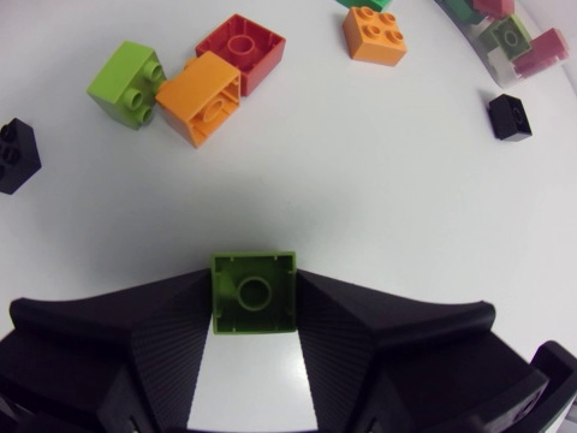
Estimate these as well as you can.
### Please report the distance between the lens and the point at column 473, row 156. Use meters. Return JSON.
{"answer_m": 0.154}

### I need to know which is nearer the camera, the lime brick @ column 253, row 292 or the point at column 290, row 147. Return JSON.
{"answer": "lime brick @ column 253, row 292"}

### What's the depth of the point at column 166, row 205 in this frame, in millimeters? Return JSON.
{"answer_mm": 118}

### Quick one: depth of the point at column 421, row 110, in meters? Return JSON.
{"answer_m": 0.149}

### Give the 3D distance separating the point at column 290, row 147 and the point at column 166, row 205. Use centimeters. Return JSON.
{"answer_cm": 6.6}

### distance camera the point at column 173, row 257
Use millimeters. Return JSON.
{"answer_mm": 116}

